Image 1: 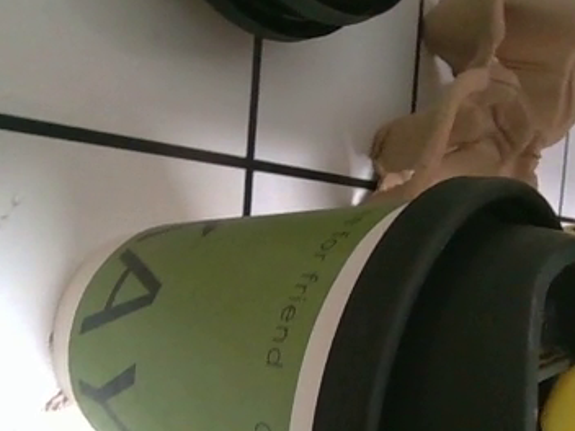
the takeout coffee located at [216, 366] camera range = 11.4 cm.
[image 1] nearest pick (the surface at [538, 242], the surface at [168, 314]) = The surface at [538, 242].
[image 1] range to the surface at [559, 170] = 43.7 cm.
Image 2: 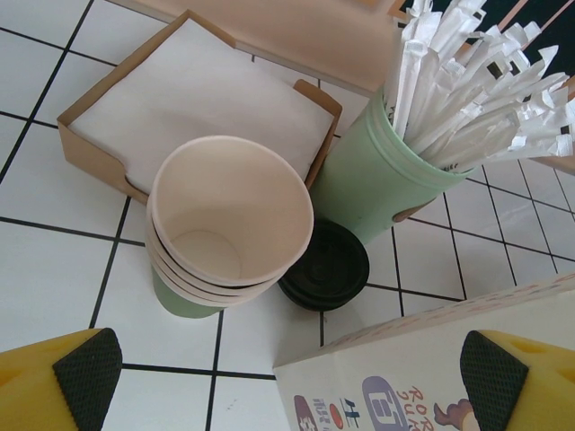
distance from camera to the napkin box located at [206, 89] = 36.4 cm.
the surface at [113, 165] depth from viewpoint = 29.0 cm.
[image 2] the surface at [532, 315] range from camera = 12.4 cm.
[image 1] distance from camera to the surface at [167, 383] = 12.4 cm.
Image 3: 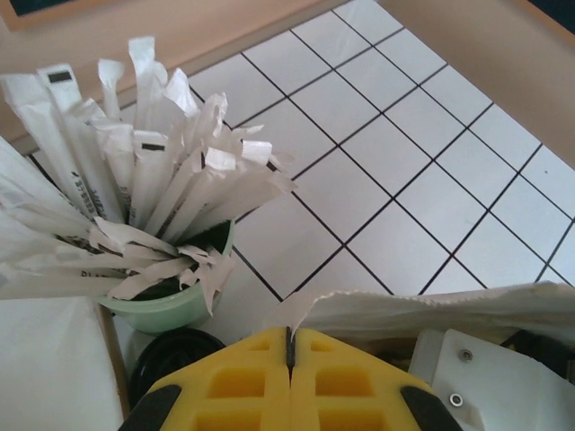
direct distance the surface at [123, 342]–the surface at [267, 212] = 19.6 cm.
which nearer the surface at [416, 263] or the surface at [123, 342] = The surface at [123, 342].
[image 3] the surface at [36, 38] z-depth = 33.7 cm.
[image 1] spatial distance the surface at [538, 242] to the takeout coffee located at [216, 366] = 5.9 cm.
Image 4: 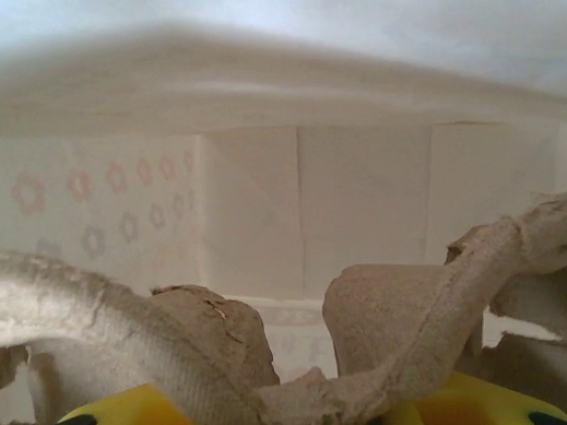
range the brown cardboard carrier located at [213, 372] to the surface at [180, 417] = 1.6 cm.
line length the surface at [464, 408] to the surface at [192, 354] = 4.4 cm.
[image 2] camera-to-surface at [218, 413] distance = 28.0 cm.
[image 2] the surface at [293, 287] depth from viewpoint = 32.4 cm.
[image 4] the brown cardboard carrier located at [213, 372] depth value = 6.0 cm.
